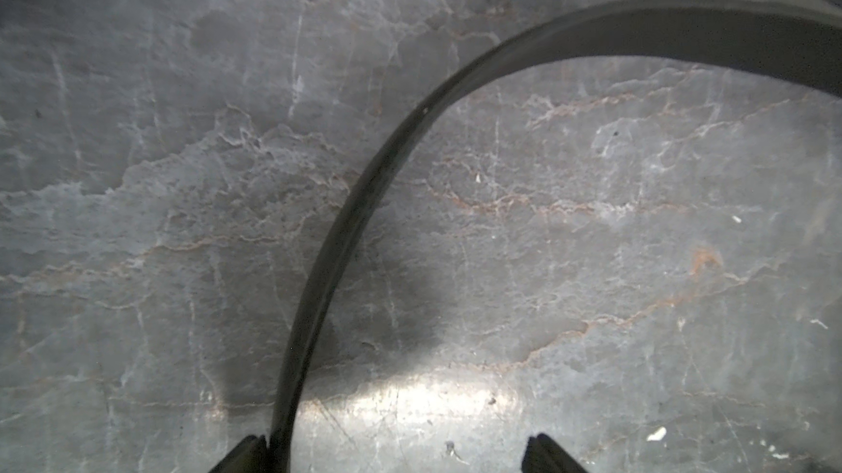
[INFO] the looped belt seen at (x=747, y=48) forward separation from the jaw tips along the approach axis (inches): 4.0
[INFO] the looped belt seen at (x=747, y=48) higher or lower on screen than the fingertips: higher
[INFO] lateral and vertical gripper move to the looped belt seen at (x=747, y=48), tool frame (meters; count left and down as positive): [-0.152, -0.102]
